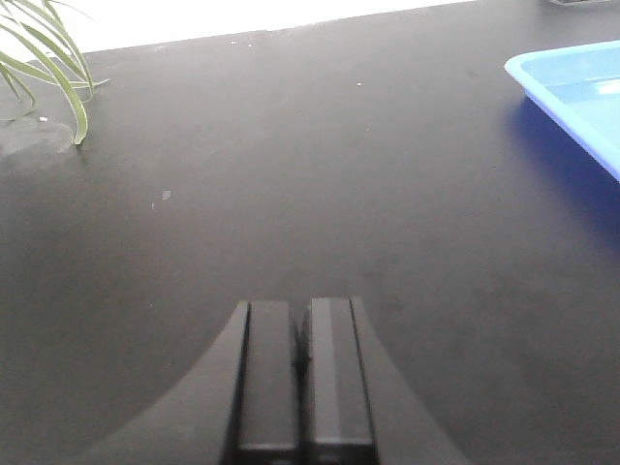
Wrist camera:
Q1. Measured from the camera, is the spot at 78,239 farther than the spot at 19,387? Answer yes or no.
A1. yes

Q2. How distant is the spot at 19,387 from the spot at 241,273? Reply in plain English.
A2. Approximately 13.9 cm.

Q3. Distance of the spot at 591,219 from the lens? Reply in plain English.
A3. 30.9 cm.

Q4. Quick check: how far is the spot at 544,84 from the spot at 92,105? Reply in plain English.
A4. Around 52.2 cm.

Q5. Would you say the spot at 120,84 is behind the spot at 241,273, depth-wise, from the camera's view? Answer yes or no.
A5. yes

